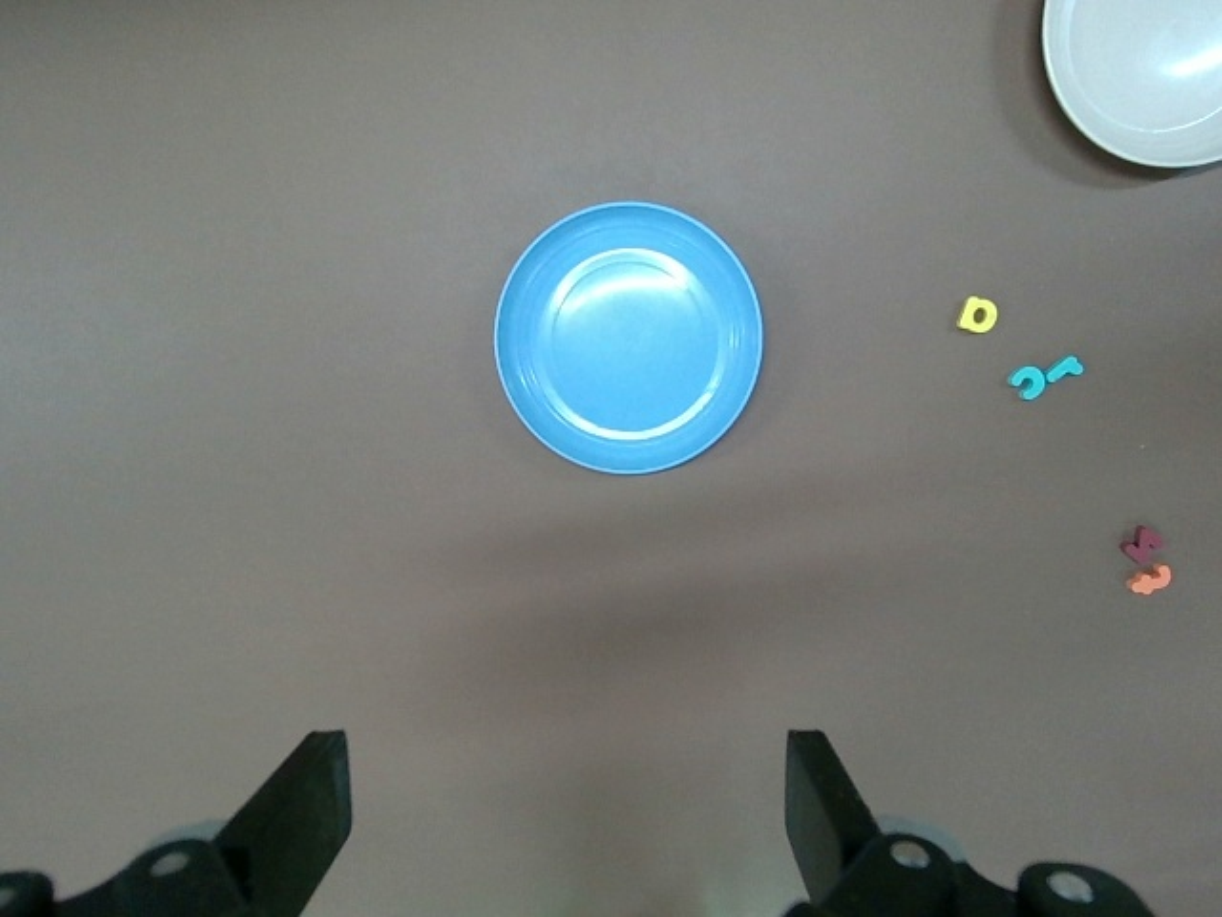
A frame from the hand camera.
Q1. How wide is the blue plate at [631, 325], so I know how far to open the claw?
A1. about 20 centimetres

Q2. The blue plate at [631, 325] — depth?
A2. about 56 centimetres

